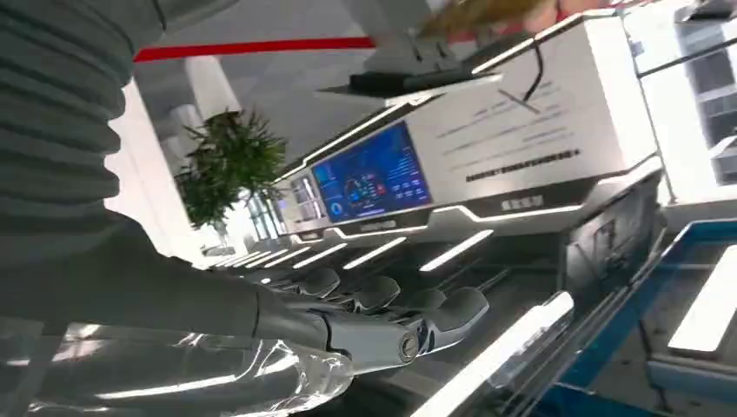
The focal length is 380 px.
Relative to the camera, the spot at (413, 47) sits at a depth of 99 centimetres.
